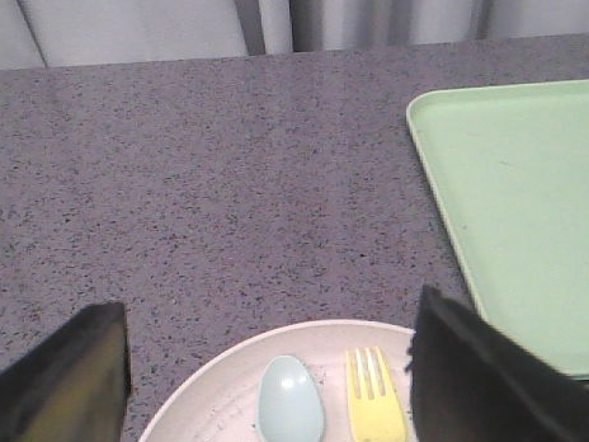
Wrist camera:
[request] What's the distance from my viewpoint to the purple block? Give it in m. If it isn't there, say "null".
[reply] null
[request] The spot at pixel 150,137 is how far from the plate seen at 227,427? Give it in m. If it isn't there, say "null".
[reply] 0.26 m
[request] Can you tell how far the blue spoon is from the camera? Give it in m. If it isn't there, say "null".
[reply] 0.31 m
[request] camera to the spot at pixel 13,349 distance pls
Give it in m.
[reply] 0.35 m
